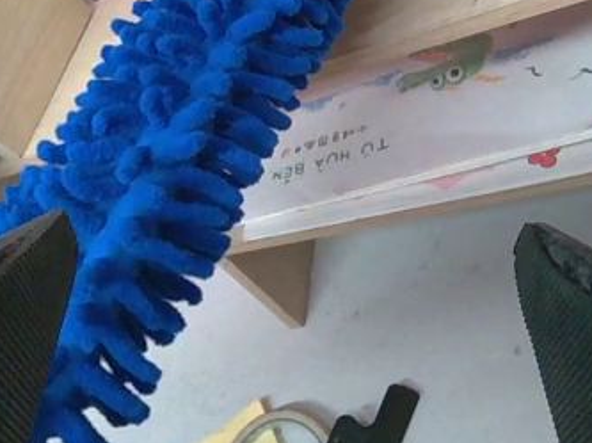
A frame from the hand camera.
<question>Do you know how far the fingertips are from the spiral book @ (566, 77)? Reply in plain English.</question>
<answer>The fingertips are 0.297 m from the spiral book @ (566, 77).</answer>
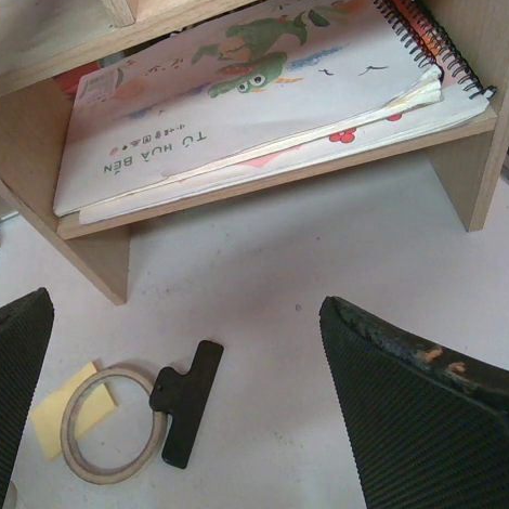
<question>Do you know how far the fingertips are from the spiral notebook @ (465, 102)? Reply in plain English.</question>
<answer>The fingertips are 0.228 m from the spiral notebook @ (465, 102).</answer>
